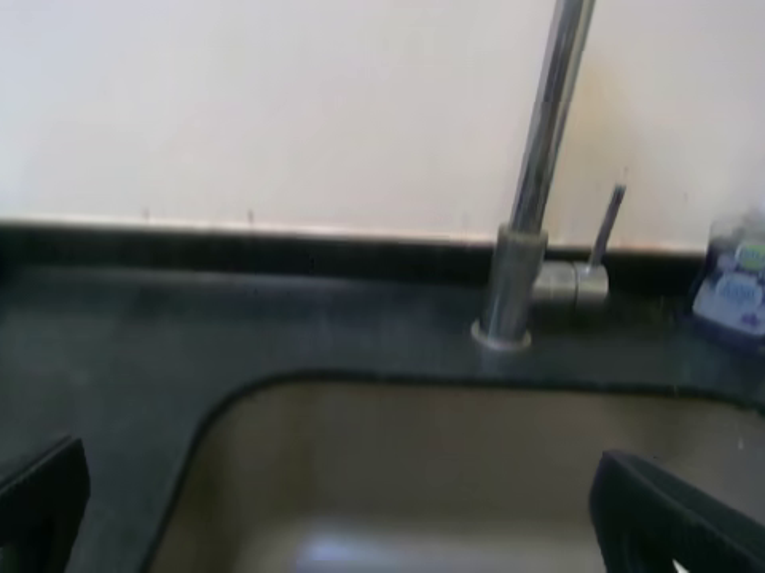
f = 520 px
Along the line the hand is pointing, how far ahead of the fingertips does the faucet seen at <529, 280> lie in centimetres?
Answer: approx. 27.8 centimetres
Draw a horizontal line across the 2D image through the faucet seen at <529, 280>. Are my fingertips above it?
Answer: no
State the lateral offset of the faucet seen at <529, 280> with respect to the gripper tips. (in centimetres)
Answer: right by 13.4 centimetres
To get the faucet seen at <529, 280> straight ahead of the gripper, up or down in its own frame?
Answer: down
